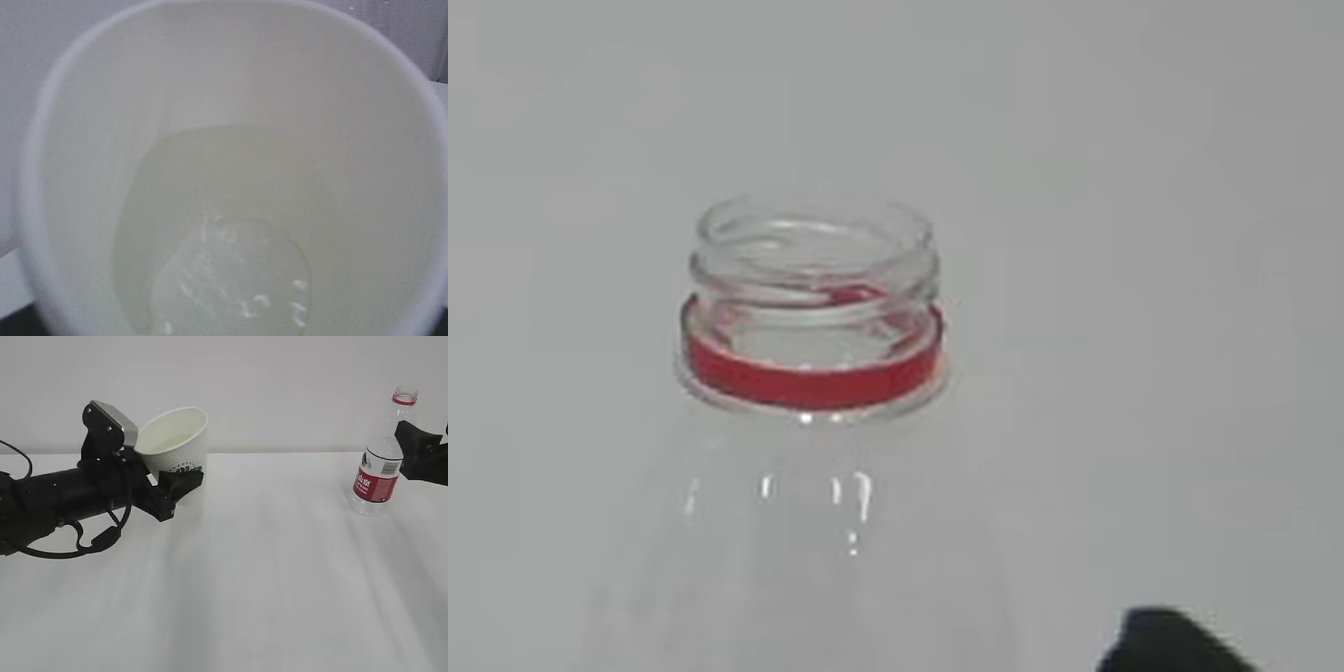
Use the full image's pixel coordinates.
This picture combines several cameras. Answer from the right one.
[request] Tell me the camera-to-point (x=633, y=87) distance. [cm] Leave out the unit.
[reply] 38.0
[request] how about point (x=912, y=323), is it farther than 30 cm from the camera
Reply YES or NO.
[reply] NO
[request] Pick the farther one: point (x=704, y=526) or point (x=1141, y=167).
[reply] point (x=1141, y=167)
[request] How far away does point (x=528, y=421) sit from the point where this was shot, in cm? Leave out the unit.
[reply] 41.7
